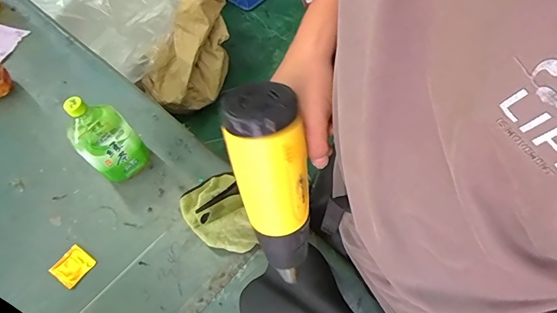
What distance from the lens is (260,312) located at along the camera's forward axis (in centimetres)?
58.5

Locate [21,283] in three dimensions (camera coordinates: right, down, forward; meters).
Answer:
(-0.472, 0.233, 0.747)

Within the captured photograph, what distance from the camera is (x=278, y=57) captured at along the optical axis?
6.050 feet

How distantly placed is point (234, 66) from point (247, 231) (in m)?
1.28

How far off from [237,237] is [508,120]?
0.57 m

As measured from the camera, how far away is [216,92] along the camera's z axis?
1.68 metres

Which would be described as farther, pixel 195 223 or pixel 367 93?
pixel 195 223

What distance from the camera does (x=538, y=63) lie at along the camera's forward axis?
14.3 centimetres

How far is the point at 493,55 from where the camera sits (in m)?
0.16

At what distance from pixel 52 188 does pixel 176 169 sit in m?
0.26

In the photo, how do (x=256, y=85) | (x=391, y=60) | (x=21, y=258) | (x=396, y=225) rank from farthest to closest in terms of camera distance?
(x=21, y=258) > (x=256, y=85) > (x=396, y=225) > (x=391, y=60)

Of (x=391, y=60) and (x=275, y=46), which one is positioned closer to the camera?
(x=391, y=60)

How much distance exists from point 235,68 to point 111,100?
950 mm

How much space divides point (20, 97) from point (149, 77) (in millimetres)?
733

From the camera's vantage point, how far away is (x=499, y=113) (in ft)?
0.54

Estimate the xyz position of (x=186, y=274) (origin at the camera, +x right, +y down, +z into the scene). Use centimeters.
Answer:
(-16.2, 21.0, 70.6)

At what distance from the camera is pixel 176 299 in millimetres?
687

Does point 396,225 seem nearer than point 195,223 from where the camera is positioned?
Yes

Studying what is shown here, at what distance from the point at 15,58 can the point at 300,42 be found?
37.67 inches

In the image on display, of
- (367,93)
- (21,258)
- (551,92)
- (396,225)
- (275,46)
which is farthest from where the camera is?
(275,46)

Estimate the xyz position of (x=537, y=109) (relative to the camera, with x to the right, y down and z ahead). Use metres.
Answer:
(0.103, -0.019, 0.152)

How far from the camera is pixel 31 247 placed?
0.78 m

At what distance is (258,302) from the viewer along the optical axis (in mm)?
596
